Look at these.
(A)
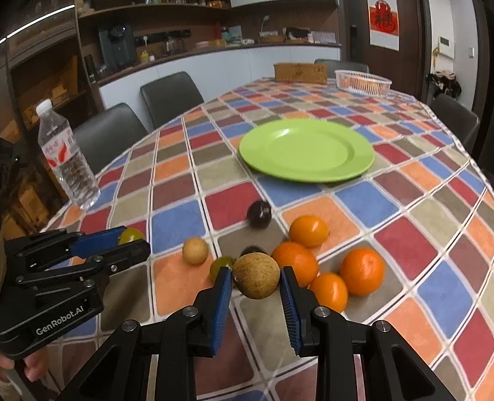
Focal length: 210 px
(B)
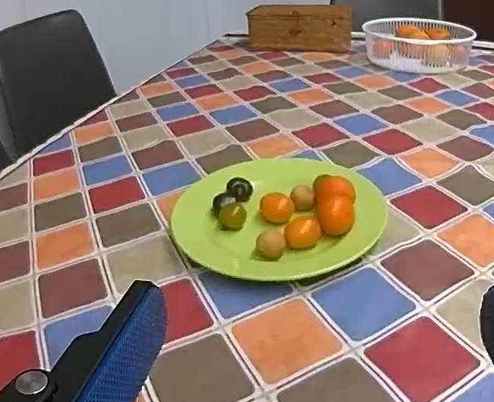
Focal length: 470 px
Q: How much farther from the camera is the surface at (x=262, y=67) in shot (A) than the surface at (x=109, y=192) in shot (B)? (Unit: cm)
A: 121.7 cm
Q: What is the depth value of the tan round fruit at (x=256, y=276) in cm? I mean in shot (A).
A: approx. 10.6 cm
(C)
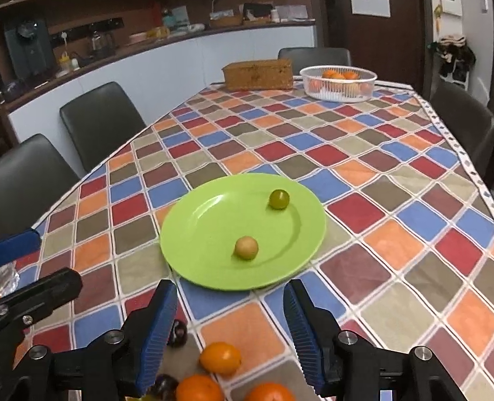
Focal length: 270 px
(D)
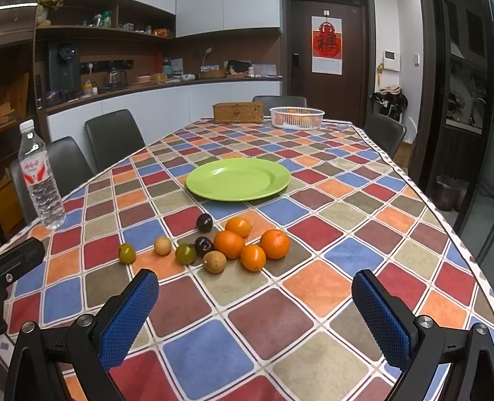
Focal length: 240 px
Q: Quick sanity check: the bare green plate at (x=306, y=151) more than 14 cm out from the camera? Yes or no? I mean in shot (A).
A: yes
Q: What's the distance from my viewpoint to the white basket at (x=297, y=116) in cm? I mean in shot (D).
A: approx. 94.9 cm
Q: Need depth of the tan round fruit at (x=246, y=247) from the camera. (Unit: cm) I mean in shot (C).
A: approx. 30.9 cm
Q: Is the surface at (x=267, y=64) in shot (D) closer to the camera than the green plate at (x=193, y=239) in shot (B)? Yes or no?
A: no
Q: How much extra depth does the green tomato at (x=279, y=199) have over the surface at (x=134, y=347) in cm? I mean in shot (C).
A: approx. 30.3 cm
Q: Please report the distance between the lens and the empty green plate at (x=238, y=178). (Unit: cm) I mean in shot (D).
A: approx. 52.4 cm
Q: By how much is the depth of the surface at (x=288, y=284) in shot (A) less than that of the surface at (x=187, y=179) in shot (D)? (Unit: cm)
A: 39.1 cm
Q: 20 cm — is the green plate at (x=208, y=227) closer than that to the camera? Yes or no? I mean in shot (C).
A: no
